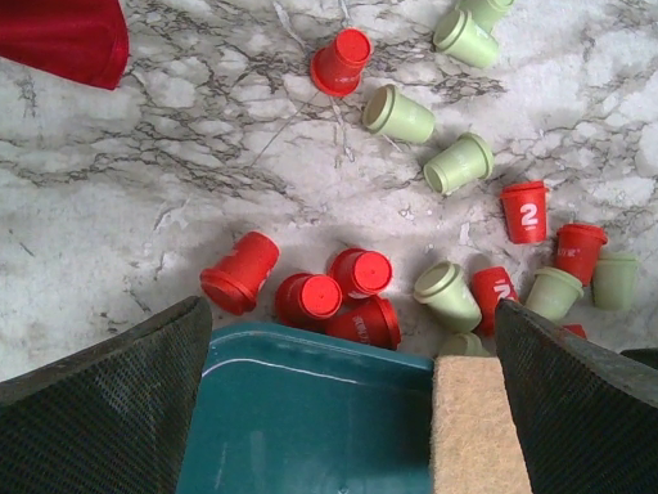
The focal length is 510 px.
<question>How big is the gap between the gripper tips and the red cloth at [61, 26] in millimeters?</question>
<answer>263 mm</answer>
